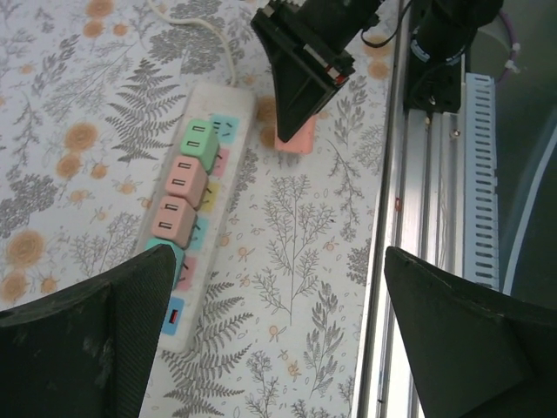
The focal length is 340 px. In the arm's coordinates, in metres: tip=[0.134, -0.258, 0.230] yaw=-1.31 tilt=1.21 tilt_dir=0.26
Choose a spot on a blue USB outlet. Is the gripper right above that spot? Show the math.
Blue USB outlet: at (177, 304)
Spot straight below the gripper: (284, 299)
Gap right in the picture ≈ -0.103 m
Gap up in the picture ≈ -0.008 m
Picture right, in the arm's axes = (cos(yaw), sin(yaw)) = (cos(-1.31), sin(-1.31)) = (0.258, -0.966)
Picture up, in the arm's axes = (-sin(yaw), cos(yaw)) = (0.966, 0.258)
Move = gap right * picture right + gap up * picture up = -0.103 * (0.258, -0.966) + (-0.008) * (0.966, 0.258) = (-0.034, 0.097) m
Target = tip + move = (0.134, -0.258) + (-0.034, 0.097) = (0.100, -0.161) m
Length of the move = sqrt((-0.034)^2 + 0.097^2) = 0.103 m
Lined up (within 0.02 m)? 0.103 >= 0.02, so no
